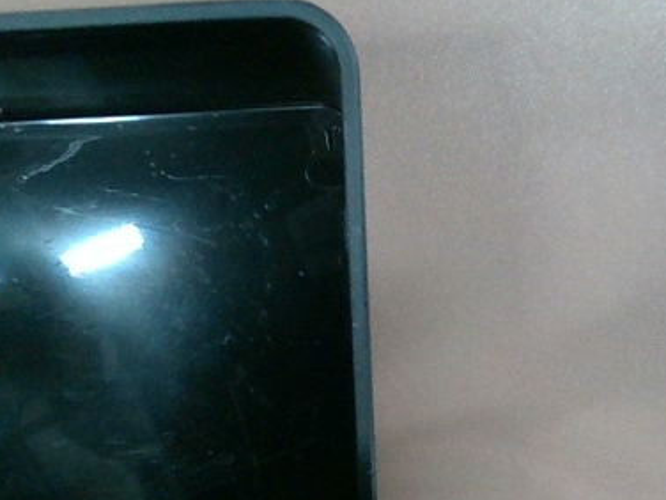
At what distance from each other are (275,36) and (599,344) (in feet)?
0.500

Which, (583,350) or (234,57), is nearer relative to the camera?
(234,57)

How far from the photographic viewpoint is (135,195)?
22.7 centimetres

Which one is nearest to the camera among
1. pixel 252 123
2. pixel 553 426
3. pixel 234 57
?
pixel 234 57

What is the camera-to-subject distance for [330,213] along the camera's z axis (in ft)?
0.752

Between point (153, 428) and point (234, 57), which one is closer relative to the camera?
point (234, 57)

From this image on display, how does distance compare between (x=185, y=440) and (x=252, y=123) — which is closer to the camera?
(x=252, y=123)

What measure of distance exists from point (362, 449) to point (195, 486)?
0.365 ft

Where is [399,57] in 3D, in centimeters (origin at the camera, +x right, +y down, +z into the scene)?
(2.3, -6.4, 23.3)

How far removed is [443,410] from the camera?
243mm

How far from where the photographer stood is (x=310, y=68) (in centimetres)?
18.9

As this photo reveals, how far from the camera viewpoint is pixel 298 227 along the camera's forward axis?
23.3 centimetres

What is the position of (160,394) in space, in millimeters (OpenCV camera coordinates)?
(-60, 51, 245)

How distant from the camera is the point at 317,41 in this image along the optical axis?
6.34 inches

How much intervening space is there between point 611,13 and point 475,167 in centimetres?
6.7

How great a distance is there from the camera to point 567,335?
9.25 inches

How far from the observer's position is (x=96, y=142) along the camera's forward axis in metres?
0.219

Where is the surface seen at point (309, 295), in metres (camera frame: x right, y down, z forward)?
(-0.008, 0.016, 0.237)

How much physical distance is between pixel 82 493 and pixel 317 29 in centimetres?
18.7

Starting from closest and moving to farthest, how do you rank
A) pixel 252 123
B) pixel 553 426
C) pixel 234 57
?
pixel 234 57 < pixel 252 123 < pixel 553 426

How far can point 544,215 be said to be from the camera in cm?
23.2

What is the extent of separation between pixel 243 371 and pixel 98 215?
0.070m

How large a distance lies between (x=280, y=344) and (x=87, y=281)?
0.068 metres
